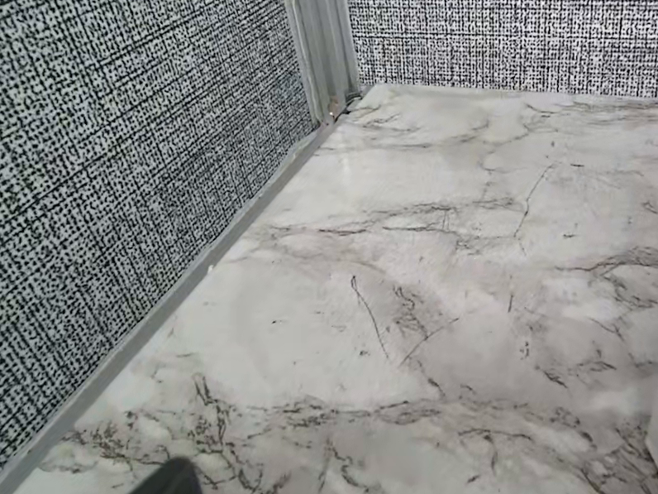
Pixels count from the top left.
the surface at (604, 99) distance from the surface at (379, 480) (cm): 33.3
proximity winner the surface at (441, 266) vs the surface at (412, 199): surface at (441, 266)
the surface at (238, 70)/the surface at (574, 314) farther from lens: surface at (238, 70)
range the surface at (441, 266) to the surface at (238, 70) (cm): 25.2
